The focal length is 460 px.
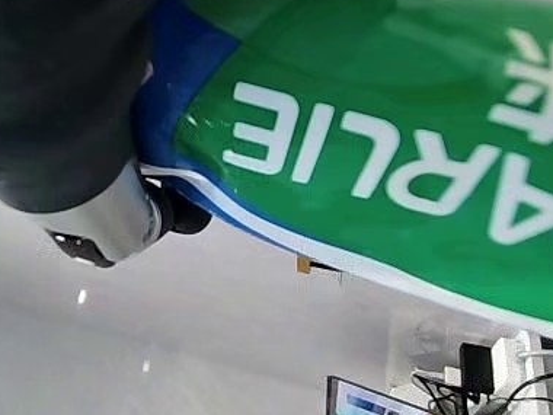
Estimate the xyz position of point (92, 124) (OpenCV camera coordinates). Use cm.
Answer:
(-3.1, -1.4, 7.3)

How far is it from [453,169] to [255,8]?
4.6 cm

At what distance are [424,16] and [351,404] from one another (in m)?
0.905

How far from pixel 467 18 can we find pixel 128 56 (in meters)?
0.058

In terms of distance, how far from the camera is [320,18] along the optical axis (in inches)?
3.35

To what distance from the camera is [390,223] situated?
86 millimetres

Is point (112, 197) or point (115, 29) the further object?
point (112, 197)

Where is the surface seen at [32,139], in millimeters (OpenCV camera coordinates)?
(-39, -11, 68)

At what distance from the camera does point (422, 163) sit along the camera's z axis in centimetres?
8.1

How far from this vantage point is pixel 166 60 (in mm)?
86

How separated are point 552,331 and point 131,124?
8.5 centimetres

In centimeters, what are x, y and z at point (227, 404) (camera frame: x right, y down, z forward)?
(-15.2, 59.6, 141.7)

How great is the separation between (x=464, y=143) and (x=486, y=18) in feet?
0.070

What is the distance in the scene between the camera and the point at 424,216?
8.4 centimetres

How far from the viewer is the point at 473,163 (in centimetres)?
8.3

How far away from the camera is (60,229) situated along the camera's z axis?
9.1cm

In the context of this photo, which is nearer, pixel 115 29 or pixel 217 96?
pixel 115 29

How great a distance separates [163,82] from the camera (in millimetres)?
87

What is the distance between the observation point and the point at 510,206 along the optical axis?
0.080 m
